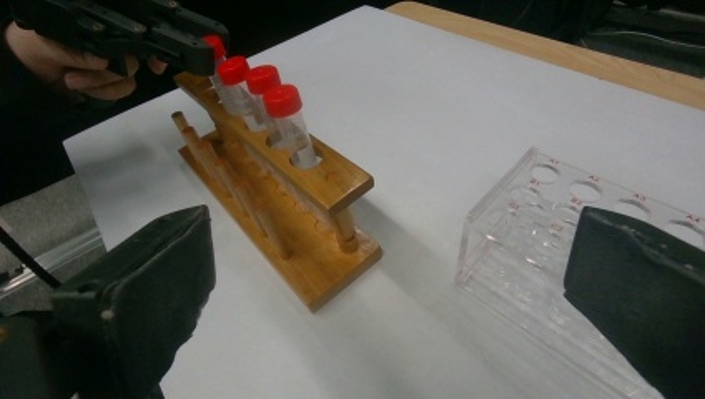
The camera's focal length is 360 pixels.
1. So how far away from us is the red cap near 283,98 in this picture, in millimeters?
199 millimeters.
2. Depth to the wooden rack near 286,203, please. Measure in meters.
0.307 meters.
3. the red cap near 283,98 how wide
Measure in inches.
0.8 inches.
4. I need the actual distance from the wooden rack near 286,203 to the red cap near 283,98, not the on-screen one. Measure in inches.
4.9 inches.
